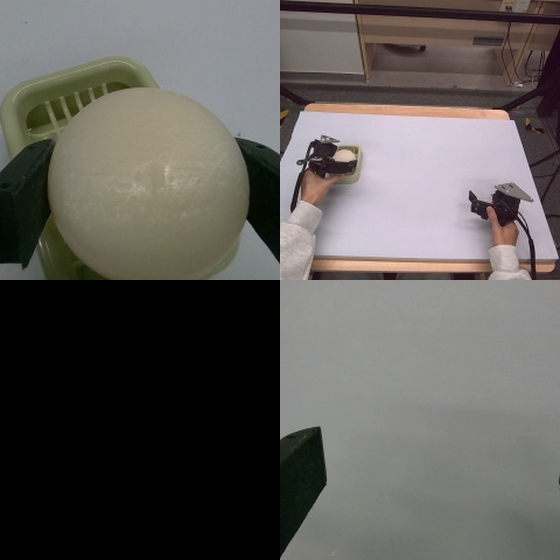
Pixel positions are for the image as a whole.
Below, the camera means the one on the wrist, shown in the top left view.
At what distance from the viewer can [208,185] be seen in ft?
0.237

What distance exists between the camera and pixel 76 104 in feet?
0.482

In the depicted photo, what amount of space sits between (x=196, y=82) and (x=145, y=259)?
149 mm

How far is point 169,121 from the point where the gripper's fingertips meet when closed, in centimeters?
3.8

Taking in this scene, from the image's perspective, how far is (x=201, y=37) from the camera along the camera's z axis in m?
0.210

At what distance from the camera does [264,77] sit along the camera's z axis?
0.658 feet

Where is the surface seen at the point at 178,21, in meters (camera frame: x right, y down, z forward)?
(0.032, -0.100, 0.216)

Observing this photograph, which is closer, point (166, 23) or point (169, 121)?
point (169, 121)

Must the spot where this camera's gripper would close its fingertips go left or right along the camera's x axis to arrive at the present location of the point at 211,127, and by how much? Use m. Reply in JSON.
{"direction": "right", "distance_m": 0.023}

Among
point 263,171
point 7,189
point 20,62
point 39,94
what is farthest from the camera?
point 20,62

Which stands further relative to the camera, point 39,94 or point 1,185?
point 39,94

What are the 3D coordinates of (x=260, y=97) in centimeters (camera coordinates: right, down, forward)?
(8.6, -3.1, 19.1)

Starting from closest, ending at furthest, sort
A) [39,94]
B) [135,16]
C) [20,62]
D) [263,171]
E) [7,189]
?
1. [7,189]
2. [263,171]
3. [39,94]
4. [20,62]
5. [135,16]

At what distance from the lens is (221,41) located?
212mm

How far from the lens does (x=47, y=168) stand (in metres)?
0.081

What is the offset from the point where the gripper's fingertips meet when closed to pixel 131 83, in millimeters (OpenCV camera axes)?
(-5, -40, 37)

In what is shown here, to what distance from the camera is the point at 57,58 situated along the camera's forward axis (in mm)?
180

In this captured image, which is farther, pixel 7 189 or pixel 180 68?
pixel 180 68

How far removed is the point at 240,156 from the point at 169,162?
2.7 centimetres

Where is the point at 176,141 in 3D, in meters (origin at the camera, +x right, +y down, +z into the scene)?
(0.010, 0.001, 0.075)

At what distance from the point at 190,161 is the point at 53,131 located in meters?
0.091

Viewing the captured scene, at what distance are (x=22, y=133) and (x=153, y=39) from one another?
132mm

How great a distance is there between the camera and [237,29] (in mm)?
221

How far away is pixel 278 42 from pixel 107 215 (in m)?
0.222

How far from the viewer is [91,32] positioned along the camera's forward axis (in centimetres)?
19.6

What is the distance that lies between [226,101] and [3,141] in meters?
0.152

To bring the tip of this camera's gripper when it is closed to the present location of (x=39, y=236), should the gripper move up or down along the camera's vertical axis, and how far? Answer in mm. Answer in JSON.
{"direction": "down", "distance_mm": 23}
